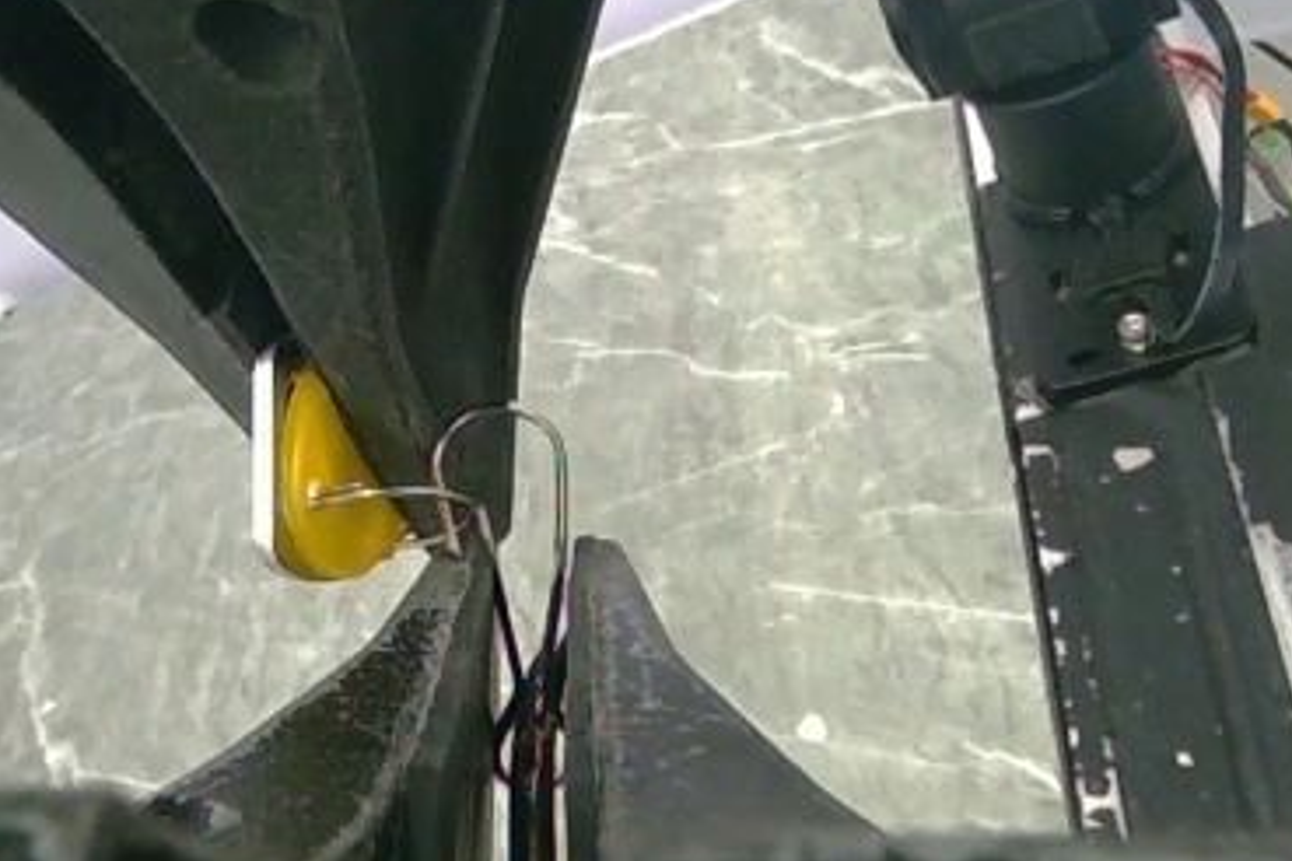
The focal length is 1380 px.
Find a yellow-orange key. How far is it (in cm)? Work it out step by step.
Pixel: (320, 477)
Opposite edges: (252, 397), (358, 574)
Apparent size = sqrt((358 - 252)^2 + (574 - 397)^2) = 206 px
Physical size ≈ 2.1 cm
Distance = focal length * physical size / apparent size = 1380 * 2.1 / 206 = 14.1 cm
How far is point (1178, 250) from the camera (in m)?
0.45
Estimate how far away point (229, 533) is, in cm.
64.5
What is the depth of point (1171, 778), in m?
0.36
